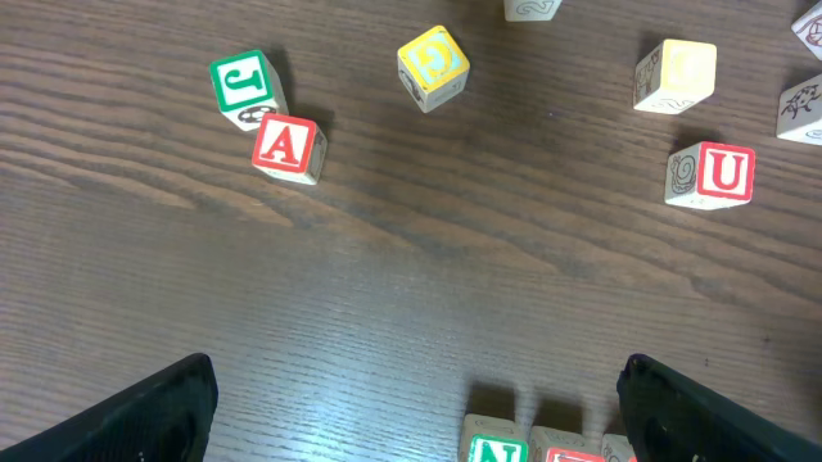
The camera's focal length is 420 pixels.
To have a horizontal scan of the image reach the red-bordered cube at pixel column 289, row 149 only after the yellow cube at pixel column 677, row 69, should it begin at the left or right edge?
Right
If you trim the photo inward from its right edge, which gets cut off first, the red-bordered cube at pixel column 289, row 149 or the yellow cube at pixel column 677, row 69?
The yellow cube
